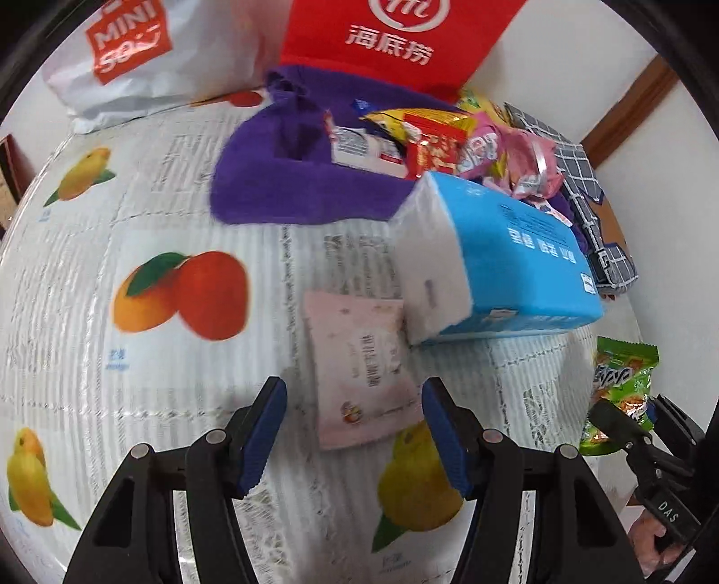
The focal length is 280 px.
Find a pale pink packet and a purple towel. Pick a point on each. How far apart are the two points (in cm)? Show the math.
Pale pink packet: pixel (368, 394), depth: about 11.8 cm
Purple towel: pixel (275, 173), depth: about 13.2 cm
Difference in the image plane: about 12.2 cm
Depth difference = 13.2 - 11.8 = 1.4 cm
Straight-line distance = sqrt(difference in the image plane^2 + depth difference^2) = sqrt(12.2^2 + 1.4^2) = 12.3 cm
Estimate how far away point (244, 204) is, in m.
0.14
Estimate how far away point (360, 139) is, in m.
0.18
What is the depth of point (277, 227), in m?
0.16
